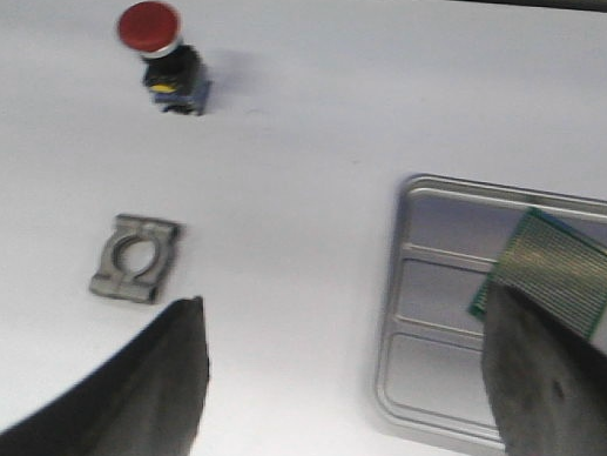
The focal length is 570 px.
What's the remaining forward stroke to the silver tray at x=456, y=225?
0.215 m

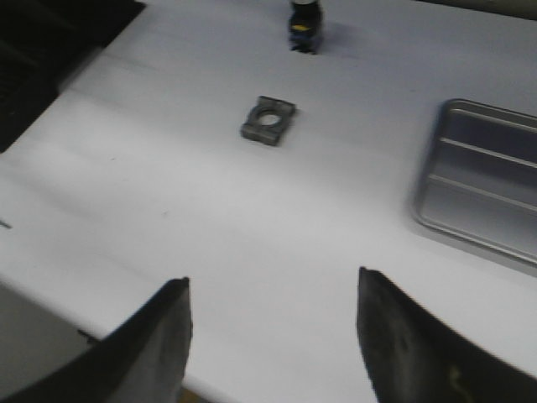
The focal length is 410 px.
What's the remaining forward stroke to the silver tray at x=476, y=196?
0.217 m

